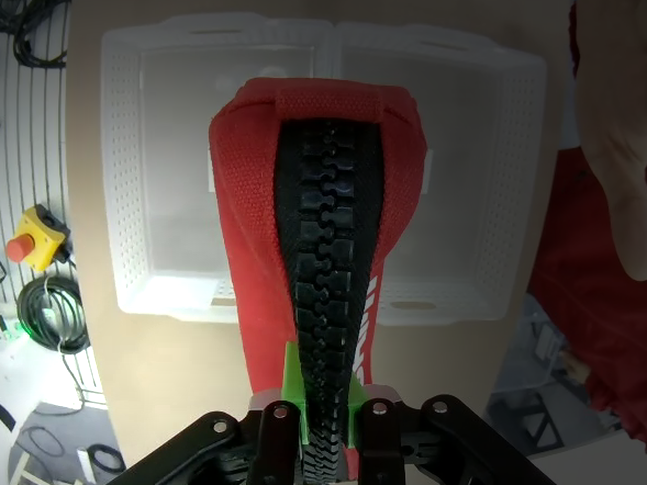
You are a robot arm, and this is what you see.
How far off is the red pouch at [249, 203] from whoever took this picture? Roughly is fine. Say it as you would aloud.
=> Ten centimetres
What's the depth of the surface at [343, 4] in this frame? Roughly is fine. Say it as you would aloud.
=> Thirty-seven centimetres
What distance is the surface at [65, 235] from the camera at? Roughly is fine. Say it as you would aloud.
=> Fifty-five centimetres
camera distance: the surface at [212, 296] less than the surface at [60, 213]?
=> Yes
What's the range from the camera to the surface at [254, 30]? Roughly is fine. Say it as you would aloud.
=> Thirty-two centimetres
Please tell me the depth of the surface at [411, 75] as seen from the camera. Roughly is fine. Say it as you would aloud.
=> Thirty-nine centimetres
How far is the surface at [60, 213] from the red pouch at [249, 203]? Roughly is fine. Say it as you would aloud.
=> Sixty-one centimetres
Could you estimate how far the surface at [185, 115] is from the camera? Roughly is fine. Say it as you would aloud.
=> Thirty-nine centimetres
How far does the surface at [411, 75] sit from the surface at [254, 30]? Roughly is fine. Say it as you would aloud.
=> Seventeen centimetres
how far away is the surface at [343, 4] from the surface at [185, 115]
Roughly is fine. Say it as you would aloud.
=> Twenty centimetres
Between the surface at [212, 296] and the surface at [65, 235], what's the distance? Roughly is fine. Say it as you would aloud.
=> Thirty-three centimetres
